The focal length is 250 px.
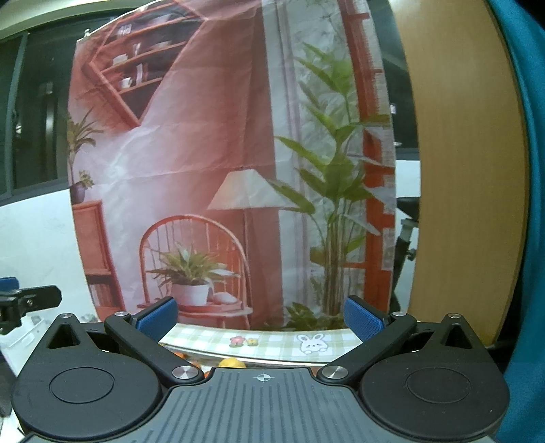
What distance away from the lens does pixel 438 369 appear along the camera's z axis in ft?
0.155

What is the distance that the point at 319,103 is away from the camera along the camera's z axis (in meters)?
0.682

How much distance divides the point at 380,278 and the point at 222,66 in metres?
0.866

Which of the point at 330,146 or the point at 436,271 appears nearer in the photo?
the point at 436,271

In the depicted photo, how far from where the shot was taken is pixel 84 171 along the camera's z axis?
0.795 metres

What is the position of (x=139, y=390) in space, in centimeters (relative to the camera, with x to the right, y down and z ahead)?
(-2.7, 3.3, 4.4)

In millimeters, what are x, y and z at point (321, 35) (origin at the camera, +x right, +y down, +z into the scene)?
(194, -661, 618)

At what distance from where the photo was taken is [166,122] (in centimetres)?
73.4

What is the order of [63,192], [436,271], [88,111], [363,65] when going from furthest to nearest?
[63,192], [88,111], [363,65], [436,271]

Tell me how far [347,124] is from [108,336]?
0.790 m

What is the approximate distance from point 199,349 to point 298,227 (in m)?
0.457

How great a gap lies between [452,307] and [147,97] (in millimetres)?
1118

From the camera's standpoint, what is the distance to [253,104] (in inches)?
27.58

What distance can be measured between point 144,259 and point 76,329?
34.29 inches

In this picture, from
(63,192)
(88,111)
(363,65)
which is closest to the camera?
(363,65)

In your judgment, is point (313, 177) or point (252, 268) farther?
point (252, 268)

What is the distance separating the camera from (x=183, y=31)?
63.8 cm

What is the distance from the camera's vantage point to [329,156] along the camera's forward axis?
2.361ft

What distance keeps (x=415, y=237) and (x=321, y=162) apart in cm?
54.5

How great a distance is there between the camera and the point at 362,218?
75.3 centimetres

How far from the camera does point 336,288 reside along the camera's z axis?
2.667ft

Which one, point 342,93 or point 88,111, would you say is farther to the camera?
point 88,111

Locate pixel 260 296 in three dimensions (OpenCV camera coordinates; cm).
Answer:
(-0.3, 19.5, 85.6)
